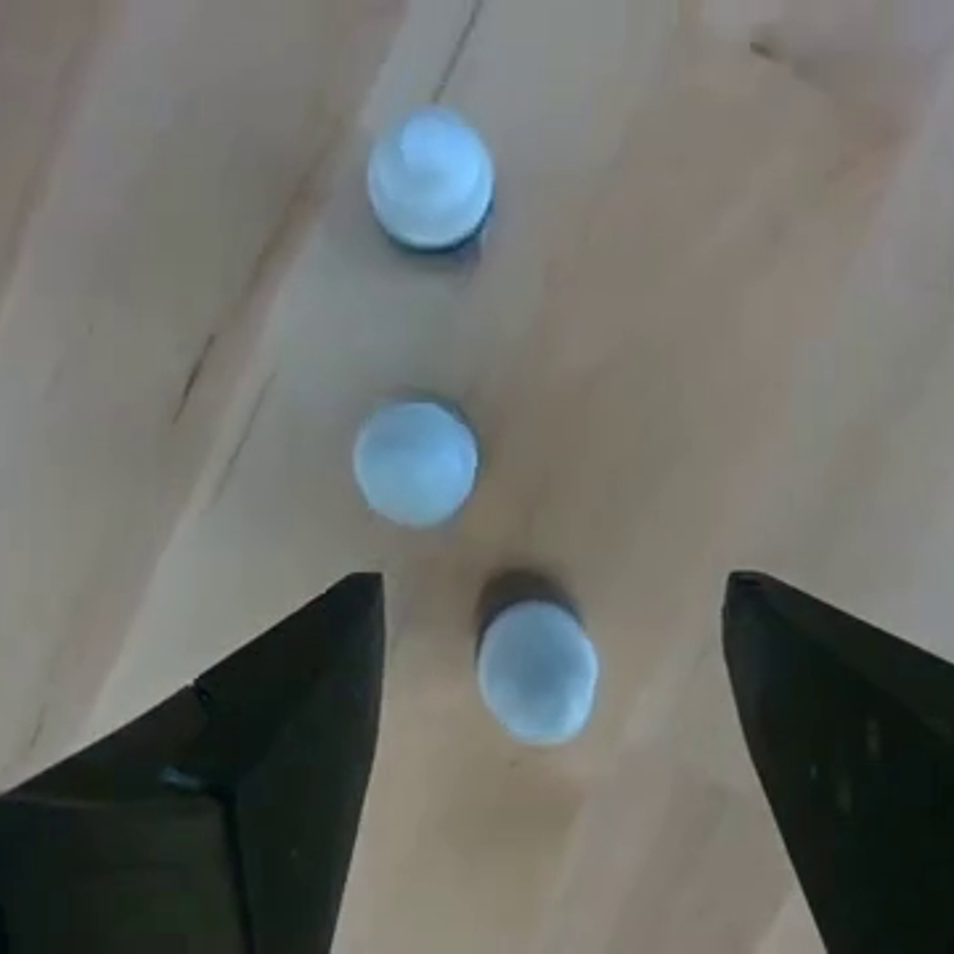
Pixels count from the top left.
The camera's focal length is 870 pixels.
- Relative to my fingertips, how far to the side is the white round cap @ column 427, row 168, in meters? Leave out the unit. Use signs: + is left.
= 0.019
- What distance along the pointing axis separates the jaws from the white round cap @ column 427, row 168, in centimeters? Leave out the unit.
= 2.1
